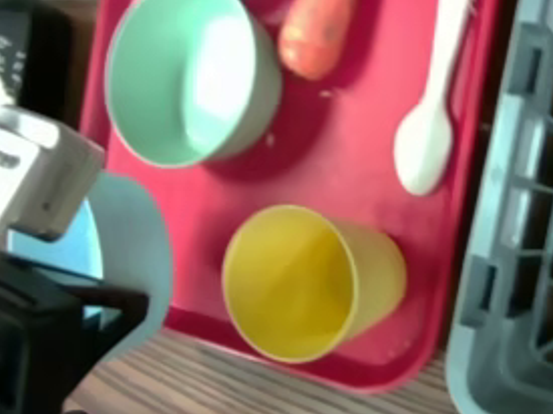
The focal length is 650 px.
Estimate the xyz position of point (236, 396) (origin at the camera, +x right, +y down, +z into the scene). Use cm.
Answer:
(-2.4, 12.6, 44.5)

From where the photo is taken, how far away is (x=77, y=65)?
546mm

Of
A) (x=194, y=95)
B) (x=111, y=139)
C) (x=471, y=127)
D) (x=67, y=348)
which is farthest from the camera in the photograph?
(x=111, y=139)

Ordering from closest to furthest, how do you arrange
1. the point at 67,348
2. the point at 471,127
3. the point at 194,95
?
1. the point at 67,348
2. the point at 471,127
3. the point at 194,95

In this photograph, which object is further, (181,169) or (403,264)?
(181,169)

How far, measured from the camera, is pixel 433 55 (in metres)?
0.363

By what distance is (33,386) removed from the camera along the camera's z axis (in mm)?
254

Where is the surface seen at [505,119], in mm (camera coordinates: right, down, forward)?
(90, -35, 246)

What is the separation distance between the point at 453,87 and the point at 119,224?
19.3 cm

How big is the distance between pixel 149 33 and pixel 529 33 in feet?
0.900

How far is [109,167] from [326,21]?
0.720ft

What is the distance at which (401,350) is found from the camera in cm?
37.2

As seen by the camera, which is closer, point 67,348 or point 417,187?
point 67,348

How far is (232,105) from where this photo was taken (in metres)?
0.449

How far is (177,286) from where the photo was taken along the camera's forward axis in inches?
18.79

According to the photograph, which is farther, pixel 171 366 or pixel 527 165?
pixel 171 366

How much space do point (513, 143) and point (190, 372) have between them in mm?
303

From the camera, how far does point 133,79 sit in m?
0.455

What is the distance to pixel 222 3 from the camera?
16.84 inches

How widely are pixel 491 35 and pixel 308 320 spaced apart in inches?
7.22

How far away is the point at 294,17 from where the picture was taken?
0.384 meters

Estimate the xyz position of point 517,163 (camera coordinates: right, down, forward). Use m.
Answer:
(0.099, -0.018, 0.255)

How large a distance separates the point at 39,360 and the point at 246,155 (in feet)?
0.721
